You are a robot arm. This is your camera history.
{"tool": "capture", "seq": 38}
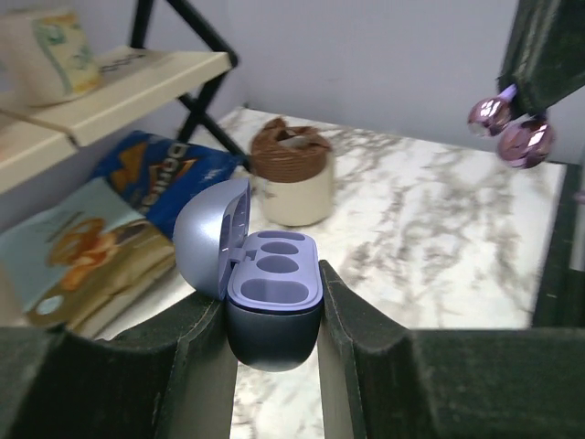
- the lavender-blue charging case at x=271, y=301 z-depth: 4 inches
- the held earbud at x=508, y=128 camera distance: 5 inches
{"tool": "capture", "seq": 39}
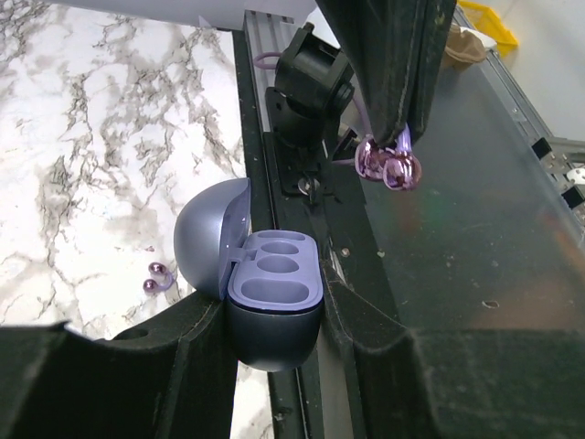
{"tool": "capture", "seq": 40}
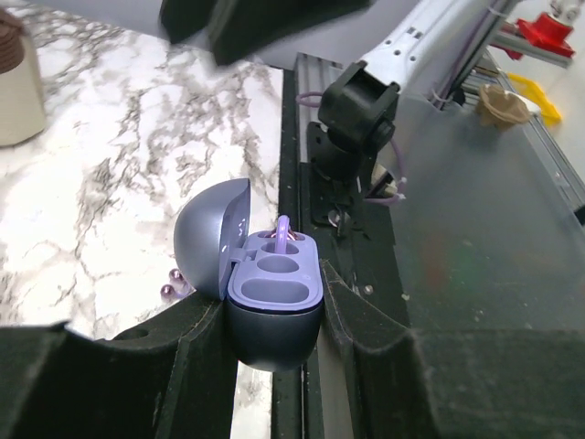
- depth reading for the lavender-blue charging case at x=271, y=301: 4 inches
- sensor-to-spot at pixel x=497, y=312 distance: 18 inches
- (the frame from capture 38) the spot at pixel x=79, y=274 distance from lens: 18 inches
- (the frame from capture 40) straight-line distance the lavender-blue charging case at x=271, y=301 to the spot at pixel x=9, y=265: 13 inches
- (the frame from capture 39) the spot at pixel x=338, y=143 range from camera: 21 inches
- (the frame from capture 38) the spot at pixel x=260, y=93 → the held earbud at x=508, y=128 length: 34 inches
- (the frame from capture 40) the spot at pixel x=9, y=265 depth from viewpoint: 12 inches
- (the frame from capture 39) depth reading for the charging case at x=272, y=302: 4 inches
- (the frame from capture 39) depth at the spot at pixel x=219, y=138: 19 inches
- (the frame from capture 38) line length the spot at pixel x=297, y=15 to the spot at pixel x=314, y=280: 30 inches
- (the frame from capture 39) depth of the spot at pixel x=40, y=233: 14 inches
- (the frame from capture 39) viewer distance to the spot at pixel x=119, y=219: 15 inches
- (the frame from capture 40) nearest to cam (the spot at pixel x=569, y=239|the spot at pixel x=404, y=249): the spot at pixel x=404, y=249
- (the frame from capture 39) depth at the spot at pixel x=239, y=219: 5 inches
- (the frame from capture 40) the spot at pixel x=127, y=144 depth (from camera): 17 inches
